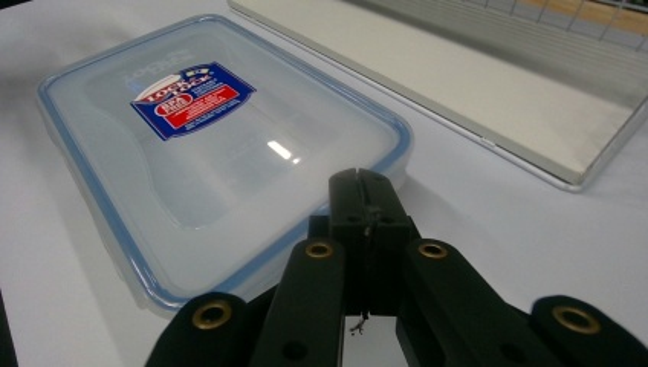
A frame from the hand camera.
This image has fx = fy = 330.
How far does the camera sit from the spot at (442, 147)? around 228mm
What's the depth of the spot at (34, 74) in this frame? around 325mm
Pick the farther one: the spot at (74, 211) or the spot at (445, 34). the spot at (445, 34)
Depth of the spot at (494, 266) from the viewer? around 170mm
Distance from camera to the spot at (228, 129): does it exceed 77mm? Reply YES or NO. YES
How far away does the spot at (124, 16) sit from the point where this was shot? around 403mm
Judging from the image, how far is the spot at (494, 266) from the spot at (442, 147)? around 89mm
